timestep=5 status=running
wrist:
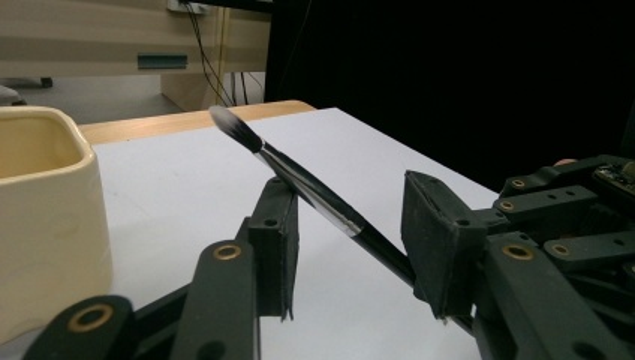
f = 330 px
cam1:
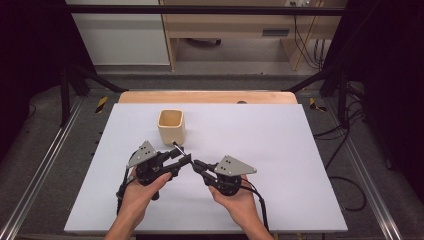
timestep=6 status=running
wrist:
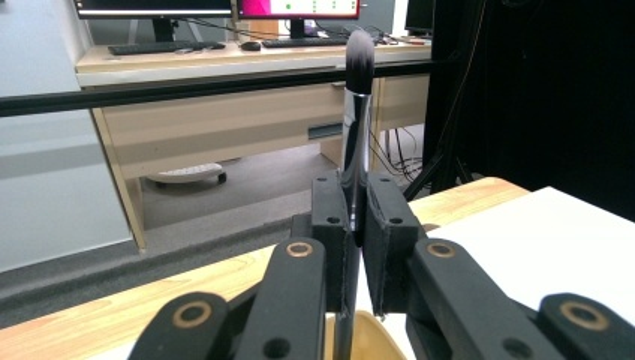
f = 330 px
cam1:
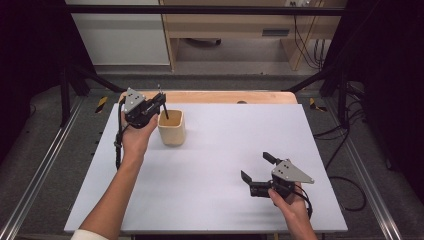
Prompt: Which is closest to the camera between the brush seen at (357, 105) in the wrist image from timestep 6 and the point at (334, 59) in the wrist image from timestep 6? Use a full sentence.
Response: Between the brush seen at (357, 105) in the wrist image from timestep 6 and the point at (334, 59) in the wrist image from timestep 6, the one that comes first in depth is the brush seen at (357, 105) in the wrist image from timestep 6.

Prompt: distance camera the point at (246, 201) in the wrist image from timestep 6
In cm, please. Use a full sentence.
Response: The point at (246, 201) in the wrist image from timestep 6 is at a depth of 172.0 cm.

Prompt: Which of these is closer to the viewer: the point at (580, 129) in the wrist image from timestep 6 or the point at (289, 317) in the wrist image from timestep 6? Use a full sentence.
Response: Measured from the camera, the closer of the point at (580, 129) in the wrist image from timestep 6 and the point at (289, 317) in the wrist image from timestep 6 is the point at (289, 317) in the wrist image from timestep 6.

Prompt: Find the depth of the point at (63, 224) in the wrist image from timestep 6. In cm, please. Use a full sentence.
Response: By my estimate, the point at (63, 224) in the wrist image from timestep 6 is 119.1 cm from the camera.

